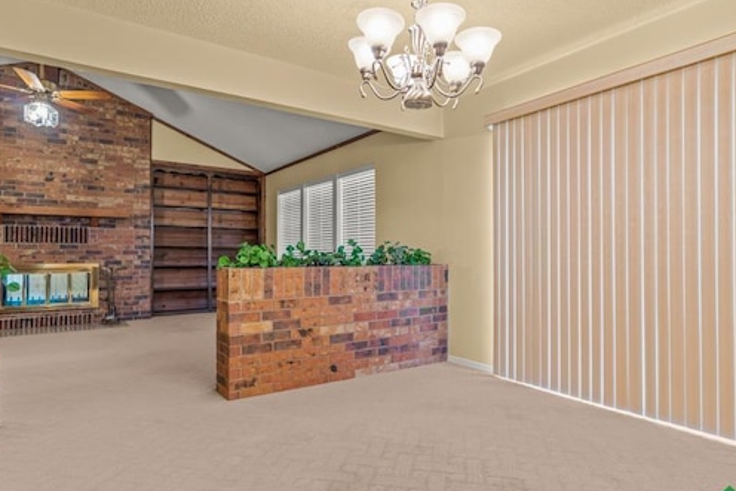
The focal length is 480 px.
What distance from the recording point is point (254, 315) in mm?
3363

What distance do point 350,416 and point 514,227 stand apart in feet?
6.35

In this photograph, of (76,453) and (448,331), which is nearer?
(76,453)

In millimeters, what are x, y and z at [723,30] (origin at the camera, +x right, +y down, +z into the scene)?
(1971, -1192, 2578)

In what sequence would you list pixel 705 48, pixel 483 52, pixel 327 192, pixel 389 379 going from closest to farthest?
pixel 483 52 → pixel 705 48 → pixel 389 379 → pixel 327 192

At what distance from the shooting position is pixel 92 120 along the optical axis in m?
6.98

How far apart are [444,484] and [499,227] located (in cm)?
232

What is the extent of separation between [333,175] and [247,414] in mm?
3965

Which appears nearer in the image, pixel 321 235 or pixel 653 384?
pixel 653 384

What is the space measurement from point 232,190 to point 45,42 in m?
5.49

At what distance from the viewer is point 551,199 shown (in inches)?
137

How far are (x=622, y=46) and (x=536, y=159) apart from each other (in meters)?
0.91

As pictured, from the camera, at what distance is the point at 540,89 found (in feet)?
11.8

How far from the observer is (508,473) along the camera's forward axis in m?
2.14

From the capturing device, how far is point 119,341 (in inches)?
215

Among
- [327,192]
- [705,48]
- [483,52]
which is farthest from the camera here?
[327,192]

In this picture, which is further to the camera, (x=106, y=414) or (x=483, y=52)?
(x=106, y=414)

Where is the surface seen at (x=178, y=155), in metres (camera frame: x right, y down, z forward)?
(-3.00, -1.44, 7.71)

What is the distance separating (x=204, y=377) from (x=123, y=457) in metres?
1.53

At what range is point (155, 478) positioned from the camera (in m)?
2.13

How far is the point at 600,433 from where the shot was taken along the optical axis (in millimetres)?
2624

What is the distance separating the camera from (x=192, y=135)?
775cm

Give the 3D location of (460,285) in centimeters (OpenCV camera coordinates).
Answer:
(86, 37, 434)
